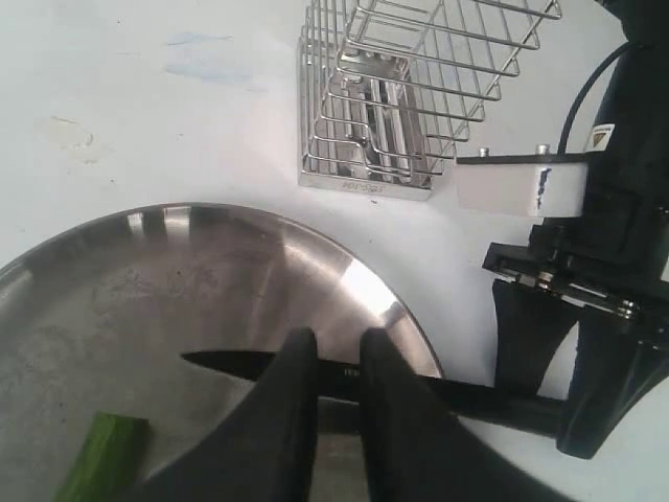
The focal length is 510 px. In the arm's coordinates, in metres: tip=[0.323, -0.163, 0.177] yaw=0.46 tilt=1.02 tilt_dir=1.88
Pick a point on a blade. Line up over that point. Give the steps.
Blade: at (226, 363)
Spot straight below the gripper: (250, 495)
Gap right in the picture ≈ -0.020 m
Gap up in the picture ≈ 0.061 m
Picture right, in the arm's axes = (cos(yaw), sin(yaw)) = (cos(0.46), sin(0.46)) = (0.896, 0.444)
Picture up, in the arm's axes = (-sin(yaw), cos(yaw)) = (-0.444, 0.896)
Move = gap right × picture right + gap up × picture up = -0.020 × (0.896, 0.444) + 0.061 × (-0.444, 0.896) = (-0.045, 0.046) m
Target = tip + move = (0.323, -0.163) + (-0.045, 0.046) = (0.278, -0.117) m
Length of the move = √((-0.045)² + 0.046²) = 0.064 m
Lined up already (within 0.02 m)? 0.064 ≥ 0.02, so no
